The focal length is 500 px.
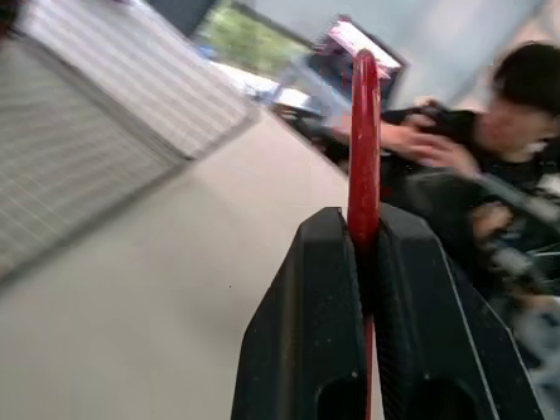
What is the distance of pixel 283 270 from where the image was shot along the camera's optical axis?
0.251ft

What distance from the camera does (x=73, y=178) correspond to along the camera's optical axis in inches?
12.29

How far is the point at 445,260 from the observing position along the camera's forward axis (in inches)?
2.82

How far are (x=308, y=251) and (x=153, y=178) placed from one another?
30.9 centimetres

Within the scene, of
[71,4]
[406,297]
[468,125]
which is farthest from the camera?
[468,125]

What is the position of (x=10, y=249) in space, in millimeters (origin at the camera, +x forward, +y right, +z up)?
(242, -126, -18)

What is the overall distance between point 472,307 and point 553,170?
0.26m

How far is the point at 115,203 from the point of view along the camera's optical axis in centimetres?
31.7

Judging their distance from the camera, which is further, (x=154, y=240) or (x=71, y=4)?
(x=71, y=4)

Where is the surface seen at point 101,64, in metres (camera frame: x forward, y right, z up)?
(0.450, -0.159, 0.130)

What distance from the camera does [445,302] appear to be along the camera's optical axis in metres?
0.06

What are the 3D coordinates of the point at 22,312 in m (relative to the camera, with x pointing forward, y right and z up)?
(0.220, -0.110, -0.044)

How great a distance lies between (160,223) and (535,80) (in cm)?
80.9

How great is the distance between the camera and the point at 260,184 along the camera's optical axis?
1.521ft

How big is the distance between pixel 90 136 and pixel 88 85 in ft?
0.25

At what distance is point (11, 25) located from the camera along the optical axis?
1.225 feet

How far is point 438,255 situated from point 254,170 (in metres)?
0.41

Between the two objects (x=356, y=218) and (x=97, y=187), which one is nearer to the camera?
(x=356, y=218)

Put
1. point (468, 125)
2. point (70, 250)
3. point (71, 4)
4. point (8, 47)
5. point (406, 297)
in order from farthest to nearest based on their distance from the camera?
point (468, 125), point (71, 4), point (8, 47), point (70, 250), point (406, 297)

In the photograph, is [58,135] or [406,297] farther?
[58,135]

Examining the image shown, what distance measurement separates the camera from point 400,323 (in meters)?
0.06

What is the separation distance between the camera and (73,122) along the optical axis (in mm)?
359
